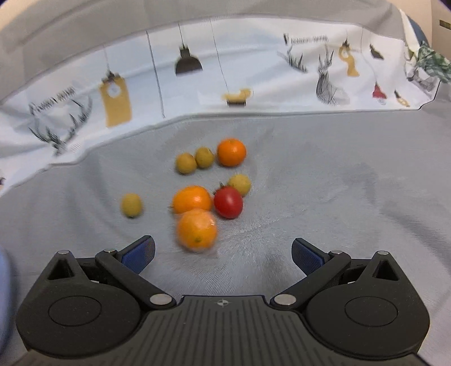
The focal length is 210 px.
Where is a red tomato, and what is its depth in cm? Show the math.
Location: (227, 200)
Edge pixels: (228, 186), (228, 218)
Size in pixels = 218 - 186 = 32 px
Physical size: about 3.2 cm
Distance from the camera = focal length * physical size / size in pixels = 210 * 3.2 / 32 = 21.0 cm
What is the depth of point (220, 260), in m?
0.177
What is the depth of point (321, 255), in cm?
9.4
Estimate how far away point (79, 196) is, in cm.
24.1
